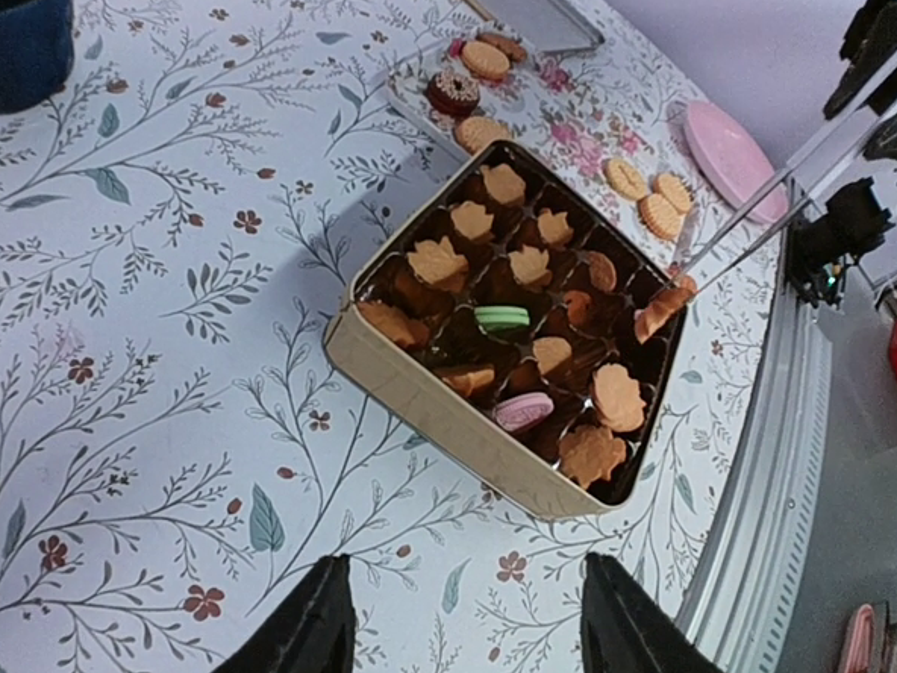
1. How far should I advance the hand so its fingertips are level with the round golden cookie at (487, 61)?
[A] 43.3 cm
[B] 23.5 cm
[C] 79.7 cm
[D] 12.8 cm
A
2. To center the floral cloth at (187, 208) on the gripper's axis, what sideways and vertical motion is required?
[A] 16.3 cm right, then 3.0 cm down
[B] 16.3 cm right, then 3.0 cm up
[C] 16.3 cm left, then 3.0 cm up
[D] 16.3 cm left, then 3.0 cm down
C
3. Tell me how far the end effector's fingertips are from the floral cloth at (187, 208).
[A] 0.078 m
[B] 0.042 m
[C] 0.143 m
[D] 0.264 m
D
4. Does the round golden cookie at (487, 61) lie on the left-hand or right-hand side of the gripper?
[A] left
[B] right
B
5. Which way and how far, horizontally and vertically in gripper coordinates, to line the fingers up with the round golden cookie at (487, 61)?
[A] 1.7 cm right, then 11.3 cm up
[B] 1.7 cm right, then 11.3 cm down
A
